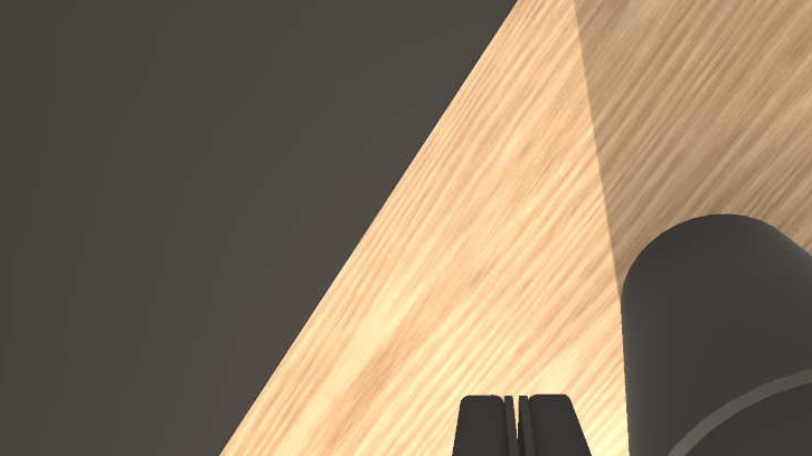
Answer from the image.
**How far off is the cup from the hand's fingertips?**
Something like 5.6 centimetres.

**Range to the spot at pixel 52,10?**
Around 21.7 centimetres.

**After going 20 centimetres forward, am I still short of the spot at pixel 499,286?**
no

